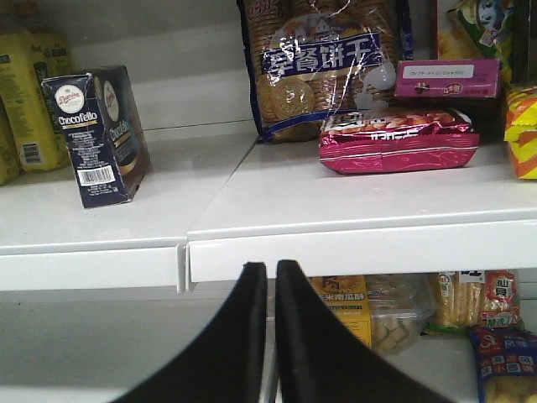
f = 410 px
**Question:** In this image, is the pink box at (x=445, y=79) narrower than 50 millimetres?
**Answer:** Yes

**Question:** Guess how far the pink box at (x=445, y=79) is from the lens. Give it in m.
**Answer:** The pink box at (x=445, y=79) sits about 0.380 metres away.

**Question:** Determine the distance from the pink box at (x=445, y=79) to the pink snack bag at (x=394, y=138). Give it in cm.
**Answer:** That's roughly 9.4 centimetres.

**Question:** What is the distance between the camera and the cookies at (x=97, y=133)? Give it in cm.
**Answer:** Around 36.8 centimetres.

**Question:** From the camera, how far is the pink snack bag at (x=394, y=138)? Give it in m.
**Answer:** That's 0.336 metres.

